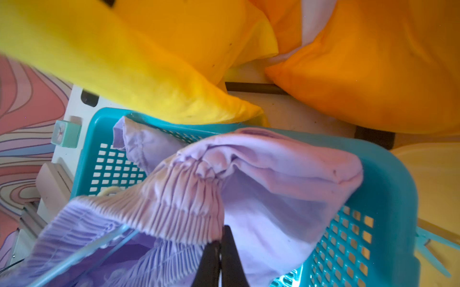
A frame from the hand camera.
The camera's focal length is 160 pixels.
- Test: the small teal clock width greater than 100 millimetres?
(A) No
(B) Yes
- A
